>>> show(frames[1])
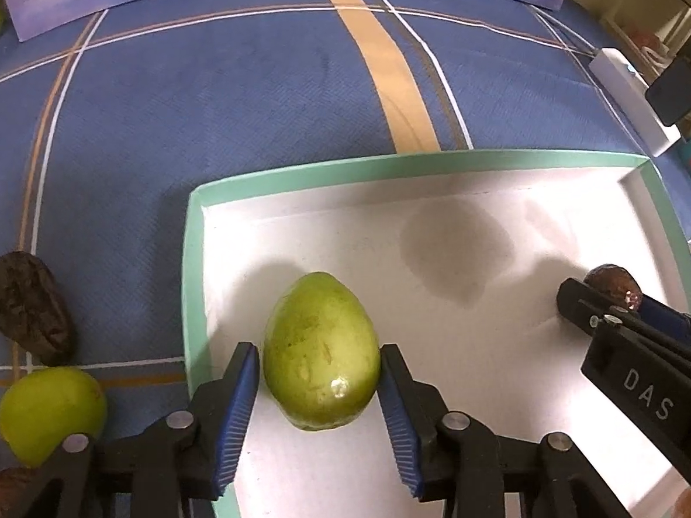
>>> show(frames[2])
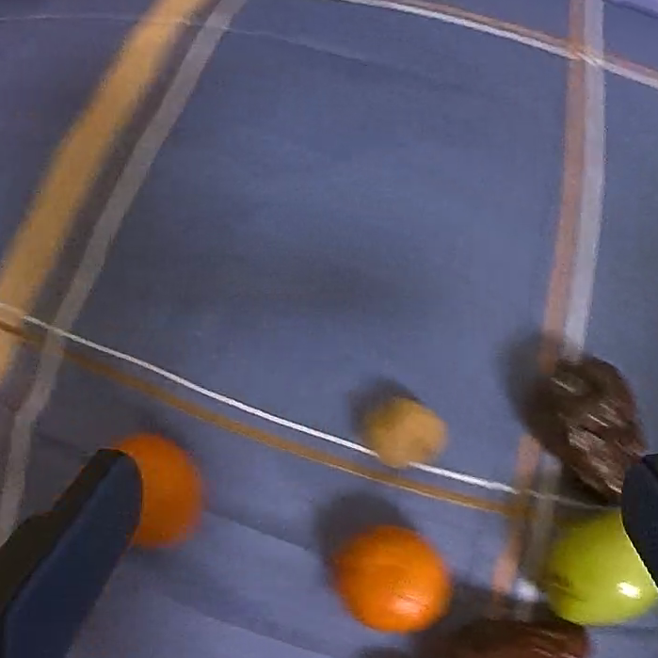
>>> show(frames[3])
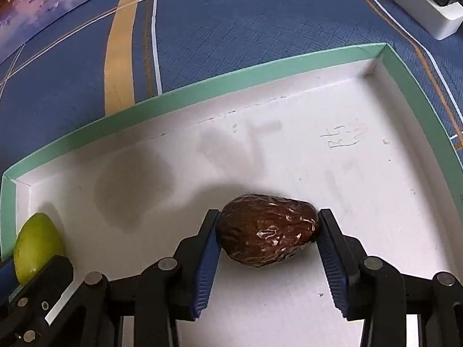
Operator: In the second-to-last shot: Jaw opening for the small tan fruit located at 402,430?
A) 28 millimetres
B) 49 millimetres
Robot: A
